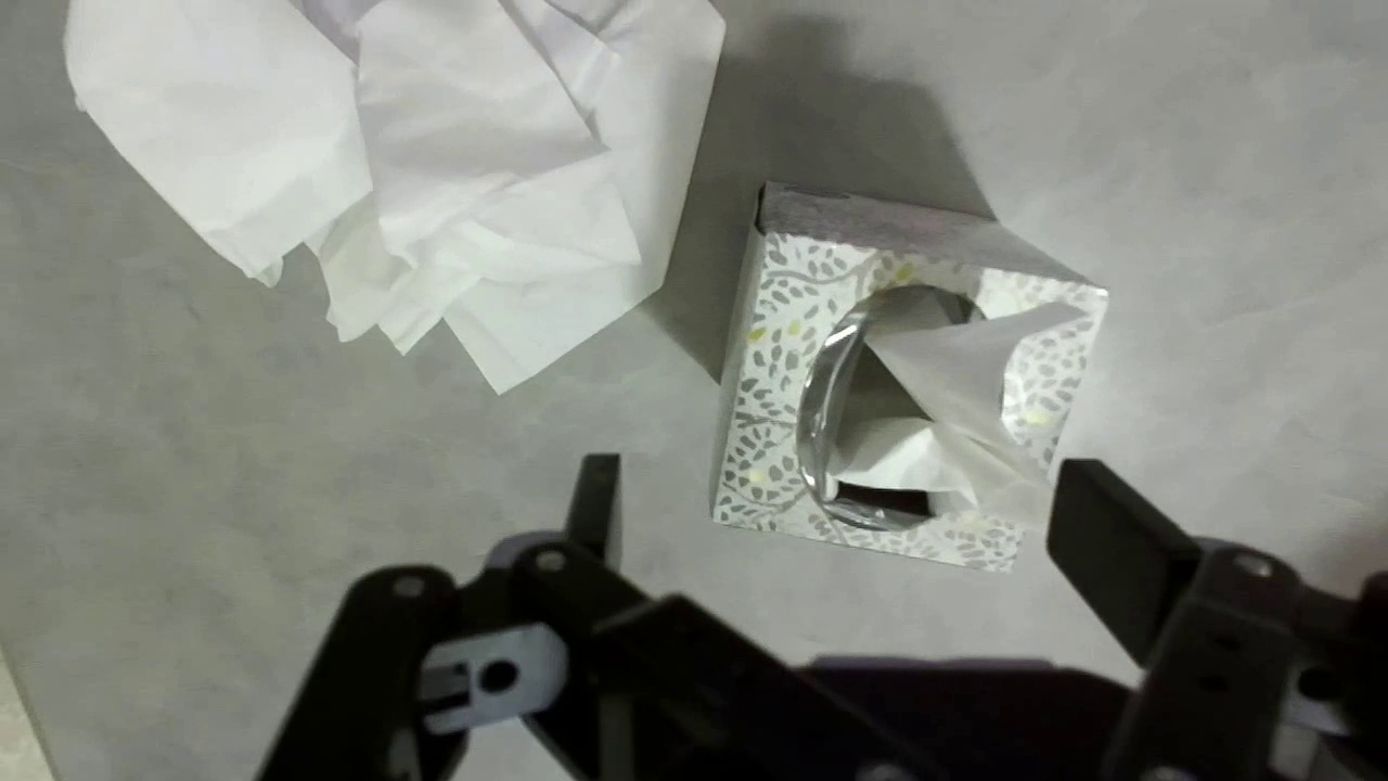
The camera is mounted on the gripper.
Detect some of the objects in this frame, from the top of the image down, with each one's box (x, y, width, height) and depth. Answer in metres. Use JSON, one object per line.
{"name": "white tissue", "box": [67, 0, 657, 392], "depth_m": 0.325}
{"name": "patterned tissue box", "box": [711, 183, 396, 389], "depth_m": 0.266}
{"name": "white tissue", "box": [827, 296, 256, 230], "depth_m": 0.242}

